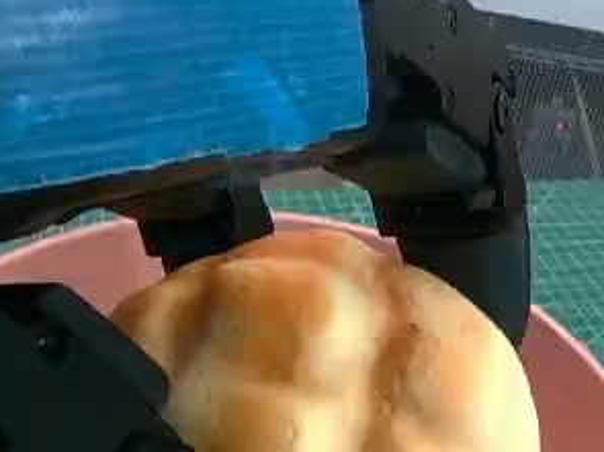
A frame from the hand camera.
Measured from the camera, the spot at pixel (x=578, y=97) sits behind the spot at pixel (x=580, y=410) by 92.4 cm.
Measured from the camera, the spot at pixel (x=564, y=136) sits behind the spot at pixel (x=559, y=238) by 75.8 cm.
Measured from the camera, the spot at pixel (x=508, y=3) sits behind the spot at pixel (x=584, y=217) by 54.5 cm.
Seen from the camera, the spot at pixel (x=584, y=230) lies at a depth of 43.8 cm.
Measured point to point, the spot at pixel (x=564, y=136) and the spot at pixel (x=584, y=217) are 78.3 cm apart.
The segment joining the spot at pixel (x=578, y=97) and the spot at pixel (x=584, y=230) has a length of 76.7 cm.
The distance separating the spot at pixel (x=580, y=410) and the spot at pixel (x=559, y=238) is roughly 22.6 cm.
